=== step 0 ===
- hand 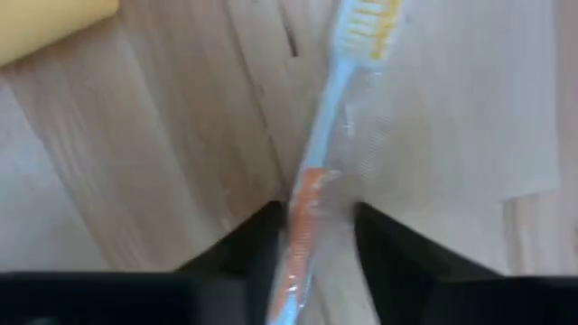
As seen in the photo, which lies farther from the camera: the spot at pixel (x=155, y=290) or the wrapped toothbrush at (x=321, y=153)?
the wrapped toothbrush at (x=321, y=153)
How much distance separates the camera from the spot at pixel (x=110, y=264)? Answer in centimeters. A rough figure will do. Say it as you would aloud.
ten centimetres
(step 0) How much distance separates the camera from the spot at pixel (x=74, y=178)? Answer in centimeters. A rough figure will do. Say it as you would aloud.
nine centimetres
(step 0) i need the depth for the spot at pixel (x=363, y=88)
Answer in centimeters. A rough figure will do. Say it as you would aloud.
nine centimetres
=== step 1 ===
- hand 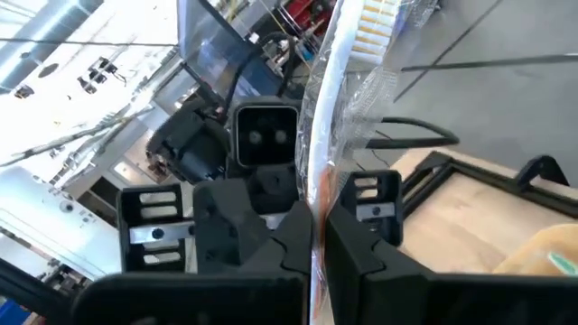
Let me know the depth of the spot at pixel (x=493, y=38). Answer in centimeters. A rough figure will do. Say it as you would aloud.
two hundred fifty-five centimetres
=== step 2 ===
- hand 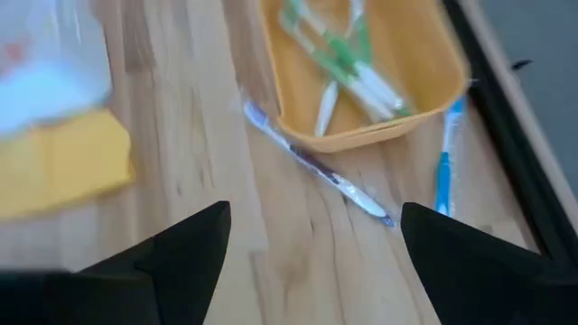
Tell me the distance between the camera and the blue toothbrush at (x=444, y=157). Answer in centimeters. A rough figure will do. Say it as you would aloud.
twenty-seven centimetres
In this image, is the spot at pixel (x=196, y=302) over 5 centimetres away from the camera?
yep
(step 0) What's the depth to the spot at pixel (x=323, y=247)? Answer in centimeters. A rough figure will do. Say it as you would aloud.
ten centimetres
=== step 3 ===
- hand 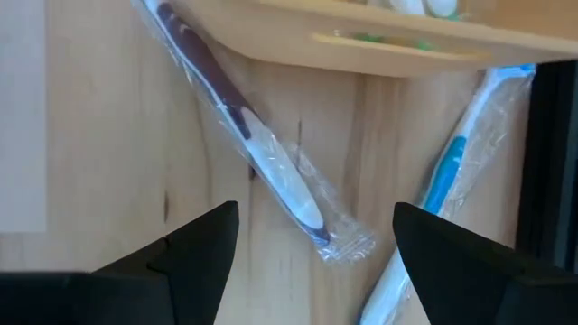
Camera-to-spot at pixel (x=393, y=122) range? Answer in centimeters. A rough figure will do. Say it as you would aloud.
fourteen centimetres
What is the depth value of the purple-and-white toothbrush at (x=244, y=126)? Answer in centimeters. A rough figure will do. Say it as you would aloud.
twelve centimetres
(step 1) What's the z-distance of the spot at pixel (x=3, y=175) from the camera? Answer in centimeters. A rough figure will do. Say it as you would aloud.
three hundred thirty-two centimetres
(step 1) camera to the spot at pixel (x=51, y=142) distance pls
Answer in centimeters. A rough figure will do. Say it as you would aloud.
three hundred sixty-nine centimetres
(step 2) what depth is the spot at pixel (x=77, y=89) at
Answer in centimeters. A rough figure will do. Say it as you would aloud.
thirty centimetres
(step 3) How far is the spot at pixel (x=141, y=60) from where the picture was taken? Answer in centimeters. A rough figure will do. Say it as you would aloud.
twelve centimetres
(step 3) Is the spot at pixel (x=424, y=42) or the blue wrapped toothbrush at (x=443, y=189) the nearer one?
the spot at pixel (x=424, y=42)
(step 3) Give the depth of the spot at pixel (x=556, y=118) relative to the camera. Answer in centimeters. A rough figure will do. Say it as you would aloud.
fifteen centimetres
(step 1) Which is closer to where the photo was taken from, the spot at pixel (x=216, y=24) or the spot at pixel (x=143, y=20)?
the spot at pixel (x=216, y=24)
